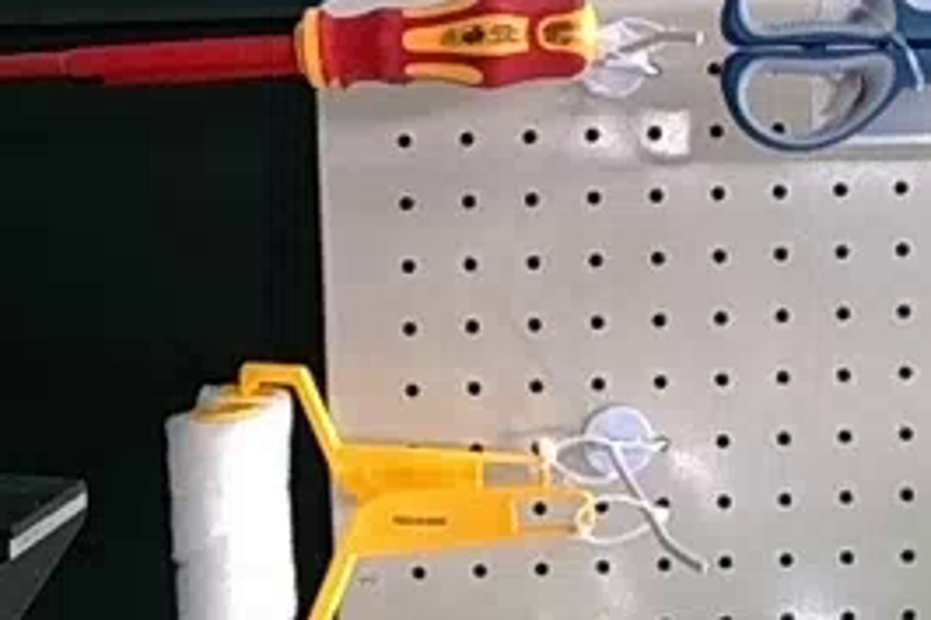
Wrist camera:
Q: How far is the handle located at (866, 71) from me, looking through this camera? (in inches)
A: 11 in.
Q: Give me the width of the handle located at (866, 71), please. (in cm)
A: 4 cm.
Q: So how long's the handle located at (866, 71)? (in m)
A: 0.06 m.
